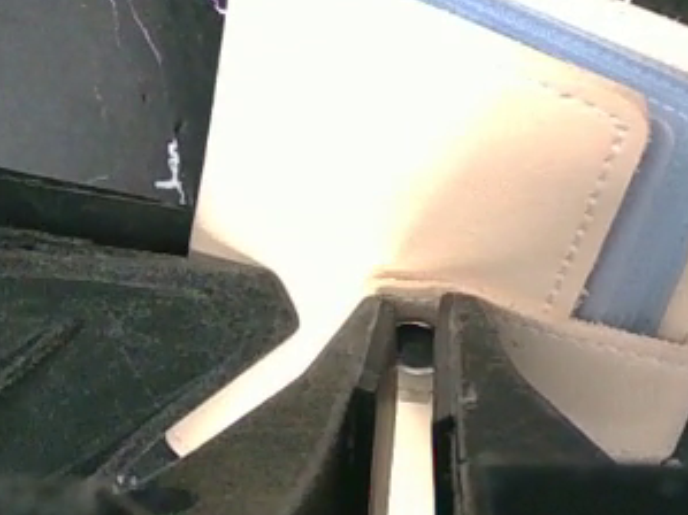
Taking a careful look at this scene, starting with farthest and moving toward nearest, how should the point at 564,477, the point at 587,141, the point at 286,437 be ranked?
1. the point at 587,141
2. the point at 286,437
3. the point at 564,477

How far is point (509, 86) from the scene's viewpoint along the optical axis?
0.440 feet

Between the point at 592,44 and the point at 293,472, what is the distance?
0.242 ft

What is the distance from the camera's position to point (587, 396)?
0.147 meters

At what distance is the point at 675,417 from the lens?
0.471 ft

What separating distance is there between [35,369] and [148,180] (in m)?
0.058

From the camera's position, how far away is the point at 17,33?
199mm

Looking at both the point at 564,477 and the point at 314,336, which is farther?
the point at 314,336

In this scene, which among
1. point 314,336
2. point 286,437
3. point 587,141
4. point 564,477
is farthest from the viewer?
point 314,336

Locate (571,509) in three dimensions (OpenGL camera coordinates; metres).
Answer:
(0.008, -0.008, -0.033)

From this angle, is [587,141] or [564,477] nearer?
[564,477]

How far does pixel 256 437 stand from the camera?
3.63 inches

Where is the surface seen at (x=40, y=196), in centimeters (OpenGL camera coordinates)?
(-4.9, 1.0, -17.1)

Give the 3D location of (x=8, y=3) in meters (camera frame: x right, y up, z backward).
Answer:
(-0.063, 0.049, -0.196)

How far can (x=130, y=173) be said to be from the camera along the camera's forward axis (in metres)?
0.200

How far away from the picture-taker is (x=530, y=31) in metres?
0.130

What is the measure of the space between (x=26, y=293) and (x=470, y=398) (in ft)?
0.239

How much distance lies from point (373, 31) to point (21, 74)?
0.300ft

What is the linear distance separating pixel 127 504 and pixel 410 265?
0.376ft

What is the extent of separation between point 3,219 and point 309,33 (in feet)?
0.198

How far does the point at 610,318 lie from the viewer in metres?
0.144

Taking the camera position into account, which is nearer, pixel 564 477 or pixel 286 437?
pixel 564 477

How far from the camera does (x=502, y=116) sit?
0.136 m
